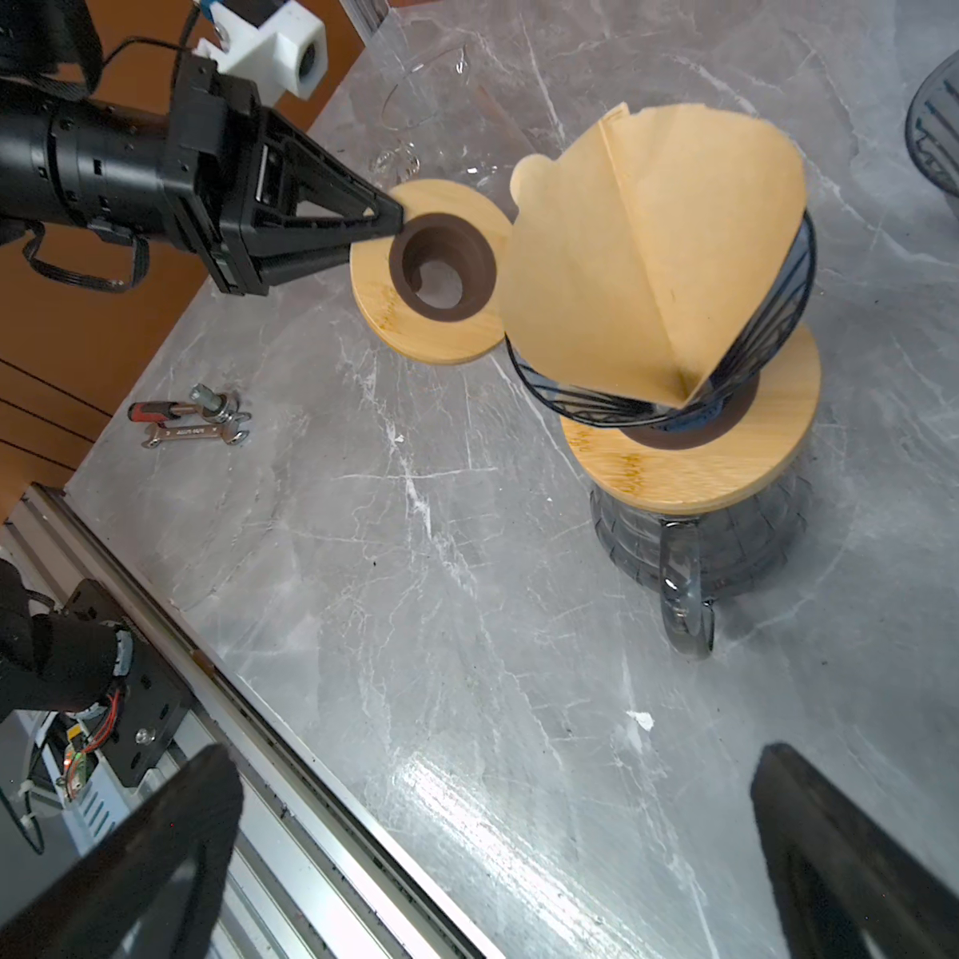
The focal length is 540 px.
Check: the wooden disc at column 694, row 481 lies to the left of the end effector? Reply YES or NO.
NO
Check: the tan paper coffee filter at column 657, row 224 lies to the left of the end effector? Reply YES or NO.
NO
In the wrist cam view, is the tan paper coffee filter at column 657, row 224 up or down from where the gripper points, and by how much? [inches] A rough figure will do.
up 3 inches
